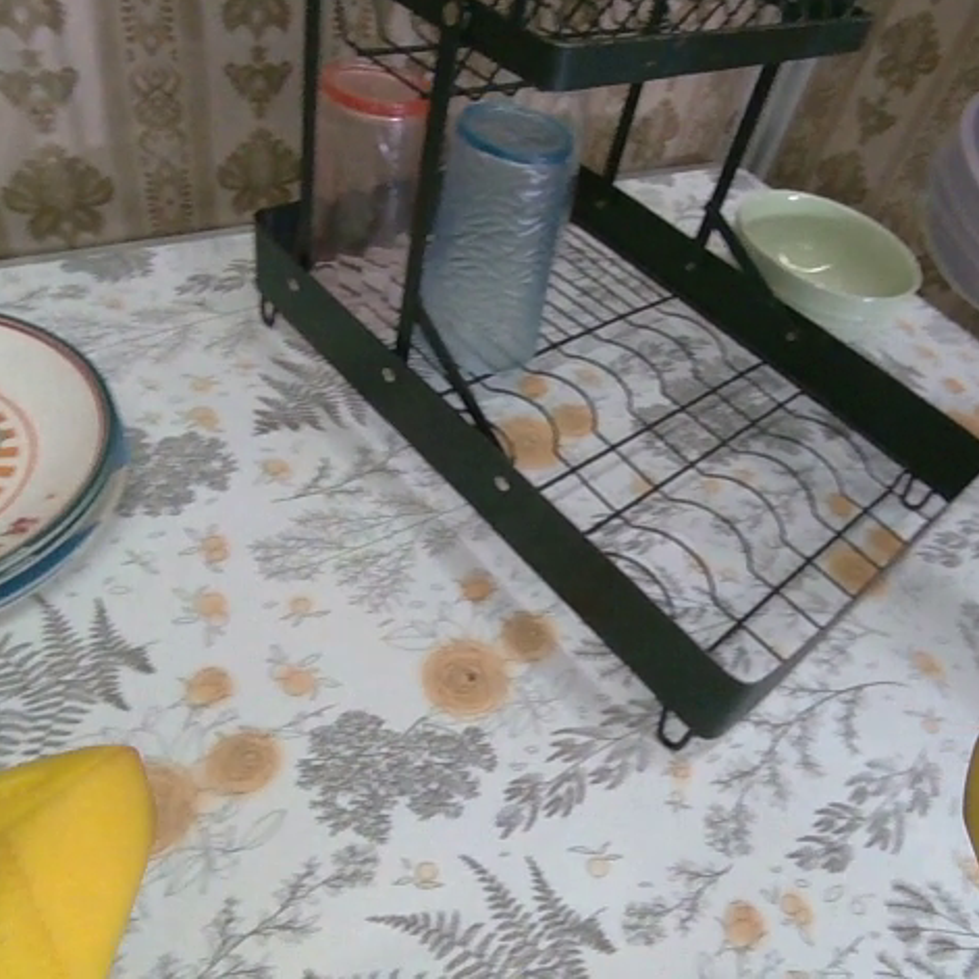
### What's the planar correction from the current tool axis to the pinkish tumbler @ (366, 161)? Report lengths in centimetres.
9.8cm to the left / 3.6cm up

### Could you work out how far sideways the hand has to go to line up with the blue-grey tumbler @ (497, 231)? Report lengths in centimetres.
2.5cm to the left

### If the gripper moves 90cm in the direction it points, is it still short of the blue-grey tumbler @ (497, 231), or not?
no

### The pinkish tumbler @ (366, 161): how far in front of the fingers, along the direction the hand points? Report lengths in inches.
approx. 16.2in

